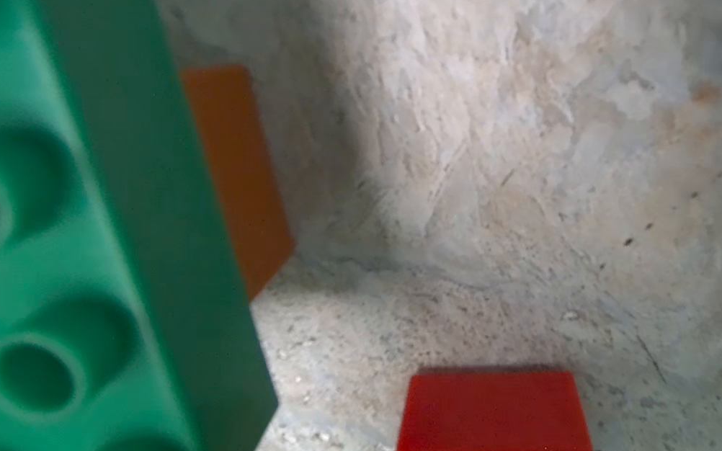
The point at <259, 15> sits 82 mm from the camera.
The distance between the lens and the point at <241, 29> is 83 mm.
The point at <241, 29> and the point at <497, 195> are 49 mm apart.
